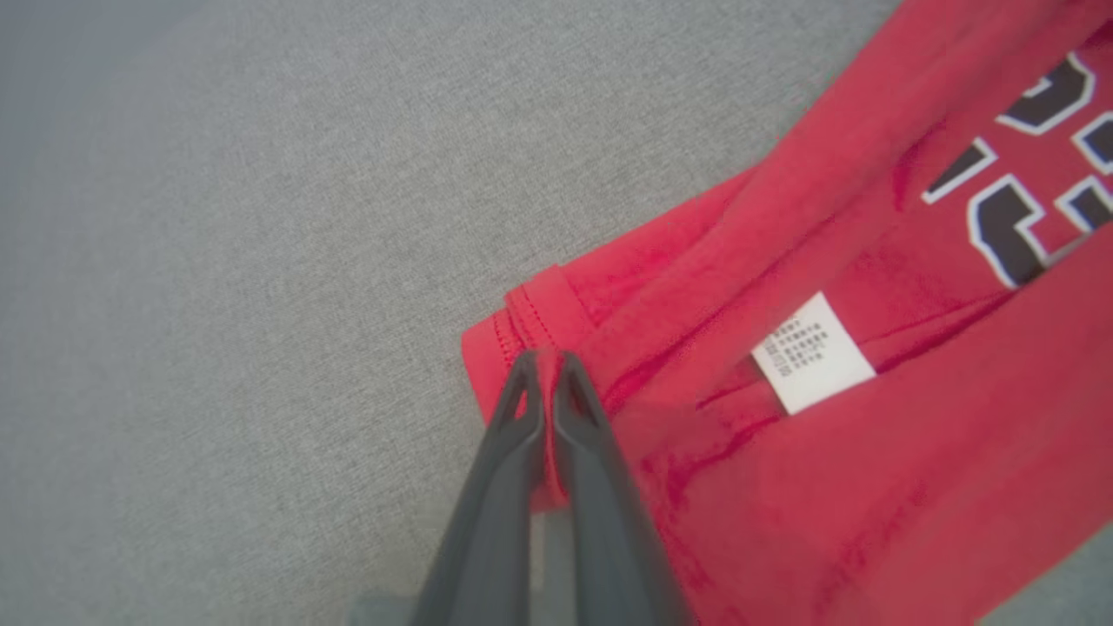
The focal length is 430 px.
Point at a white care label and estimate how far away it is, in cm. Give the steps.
Position in the image: (814, 353)
Endpoints: (770, 384), (848, 333)
Span in the image = sqrt((848 - 770)^2 + (384 - 333)^2) = 93 px
Real span ≈ 2.7 cm
Depth = focal length * real span / span in the image = 430 * 2.7 / 93 = 12.5 cm
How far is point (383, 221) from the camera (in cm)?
15.5
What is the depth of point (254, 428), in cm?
14.3
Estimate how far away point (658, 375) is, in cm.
11.7
